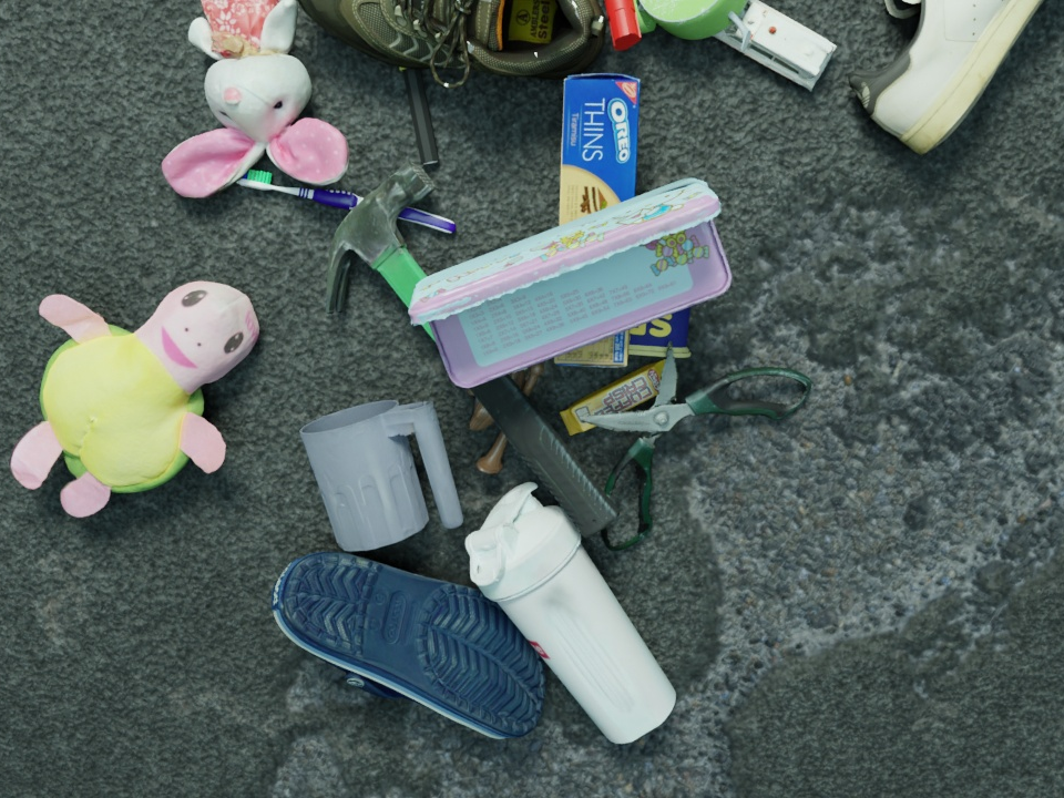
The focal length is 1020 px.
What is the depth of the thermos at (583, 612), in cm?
84.5
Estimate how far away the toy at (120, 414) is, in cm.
83.0
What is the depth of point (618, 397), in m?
0.83
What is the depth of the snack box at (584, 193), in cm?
74.8
